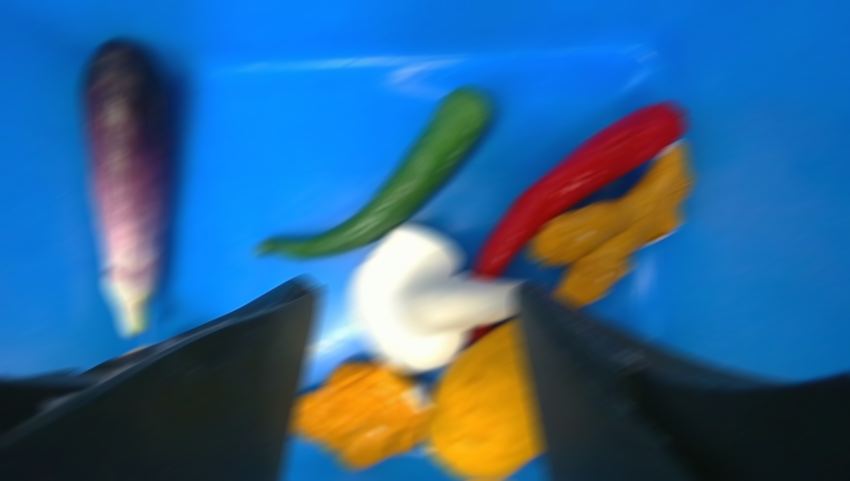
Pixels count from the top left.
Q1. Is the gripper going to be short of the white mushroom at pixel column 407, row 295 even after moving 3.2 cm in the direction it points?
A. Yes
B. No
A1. A

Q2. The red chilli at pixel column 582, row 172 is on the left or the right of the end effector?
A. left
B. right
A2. B

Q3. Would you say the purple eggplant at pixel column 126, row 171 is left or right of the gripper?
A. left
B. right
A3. A

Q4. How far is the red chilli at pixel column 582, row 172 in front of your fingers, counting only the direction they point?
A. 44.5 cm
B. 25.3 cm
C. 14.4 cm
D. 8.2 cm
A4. D

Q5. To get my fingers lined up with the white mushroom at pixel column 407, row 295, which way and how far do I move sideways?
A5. left 0.5 cm

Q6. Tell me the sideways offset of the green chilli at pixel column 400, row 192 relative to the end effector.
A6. left 0.9 cm

